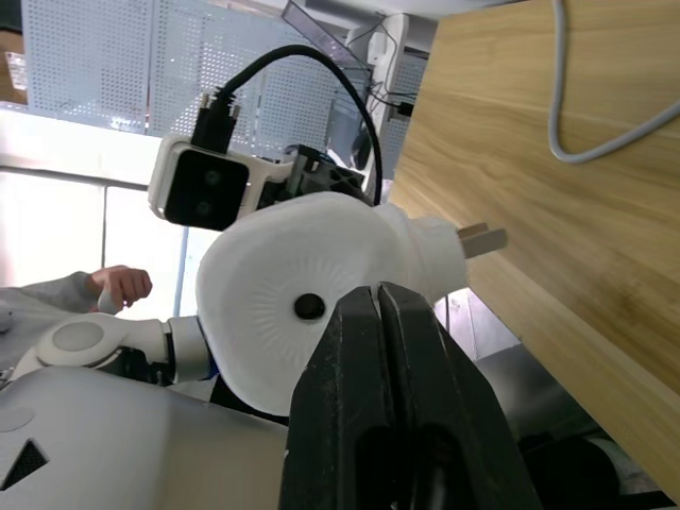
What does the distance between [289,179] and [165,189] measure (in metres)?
0.069

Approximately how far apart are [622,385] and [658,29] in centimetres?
25.2

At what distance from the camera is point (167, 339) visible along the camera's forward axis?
0.381 meters

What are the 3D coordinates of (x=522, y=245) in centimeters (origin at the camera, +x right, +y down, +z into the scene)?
(17.0, -0.8, 39.3)

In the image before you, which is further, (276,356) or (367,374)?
(276,356)

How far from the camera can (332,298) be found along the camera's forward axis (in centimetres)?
12.2

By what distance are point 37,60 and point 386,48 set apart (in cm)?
115.0

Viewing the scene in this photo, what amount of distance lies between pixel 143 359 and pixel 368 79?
2.711 feet

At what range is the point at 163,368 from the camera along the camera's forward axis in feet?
1.224

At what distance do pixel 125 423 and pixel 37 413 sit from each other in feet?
0.200

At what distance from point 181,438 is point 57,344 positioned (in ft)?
0.516

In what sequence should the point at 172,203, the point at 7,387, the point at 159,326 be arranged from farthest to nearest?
1. the point at 159,326
2. the point at 7,387
3. the point at 172,203

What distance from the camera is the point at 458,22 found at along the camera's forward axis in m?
0.569

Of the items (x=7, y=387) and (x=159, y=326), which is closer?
(x=7, y=387)

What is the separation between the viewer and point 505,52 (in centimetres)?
45.7

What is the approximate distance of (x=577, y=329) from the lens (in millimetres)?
322

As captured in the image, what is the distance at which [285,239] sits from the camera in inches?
4.58

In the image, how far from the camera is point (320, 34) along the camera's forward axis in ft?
3.236

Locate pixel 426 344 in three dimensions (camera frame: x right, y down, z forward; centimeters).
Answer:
(1.4, 1.5, 6.8)

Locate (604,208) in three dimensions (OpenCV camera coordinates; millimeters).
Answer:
(198, -35, 312)

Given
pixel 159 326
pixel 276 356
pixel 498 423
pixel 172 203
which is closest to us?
pixel 498 423

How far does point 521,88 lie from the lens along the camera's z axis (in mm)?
423

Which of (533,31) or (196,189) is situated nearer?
(196,189)
